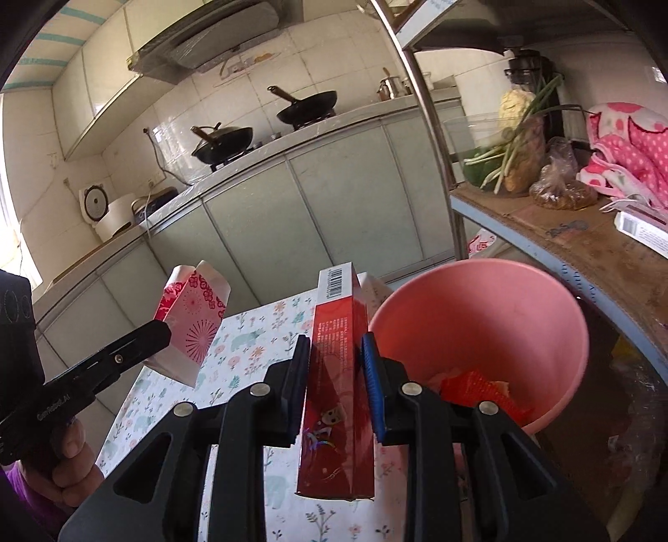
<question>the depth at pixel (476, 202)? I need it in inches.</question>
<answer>17.0 in</answer>
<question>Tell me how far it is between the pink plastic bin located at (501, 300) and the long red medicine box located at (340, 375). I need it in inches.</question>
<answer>10.8 in</answer>
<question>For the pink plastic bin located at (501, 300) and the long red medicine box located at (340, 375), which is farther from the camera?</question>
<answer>the pink plastic bin</answer>
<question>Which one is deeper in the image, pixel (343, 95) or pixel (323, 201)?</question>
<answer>pixel (343, 95)</answer>
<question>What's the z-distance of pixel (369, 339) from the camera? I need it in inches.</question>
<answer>4.8 in</answer>
